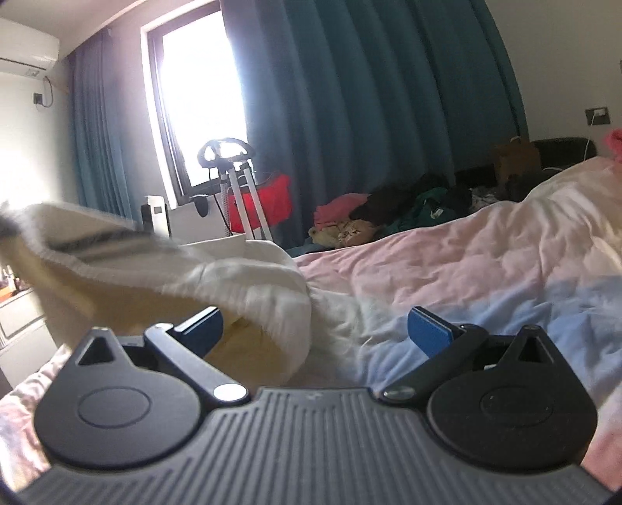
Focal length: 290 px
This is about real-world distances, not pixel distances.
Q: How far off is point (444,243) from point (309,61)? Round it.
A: 1.5 m
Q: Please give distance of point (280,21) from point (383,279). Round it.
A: 1.8 m
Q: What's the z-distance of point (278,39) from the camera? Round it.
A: 1.5 m
